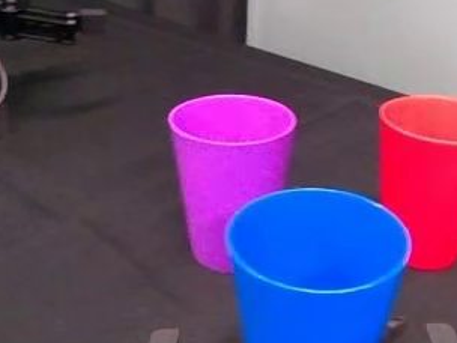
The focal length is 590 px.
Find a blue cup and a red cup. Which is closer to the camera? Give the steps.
Blue cup: at (320, 256), depth ≈ 24.7 cm
Red cup: at (441, 143), depth ≈ 28.0 cm
Comparison: 24.7 < 28.0
Closer to the camera: blue cup
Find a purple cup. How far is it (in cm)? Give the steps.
Location: (206, 143)
Edge pixels: (180, 190), (285, 172)
Size in pixels = √((285 - 180)² + (190 - 172)²) = 107 px
Physical size ≈ 5.4 cm
Depth = focal length · physical size / size in pixels = 590 · 5.4 / 107 = 29.8 cm
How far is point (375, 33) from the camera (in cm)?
90.3
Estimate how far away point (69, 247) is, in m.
0.334
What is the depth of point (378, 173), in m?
0.424
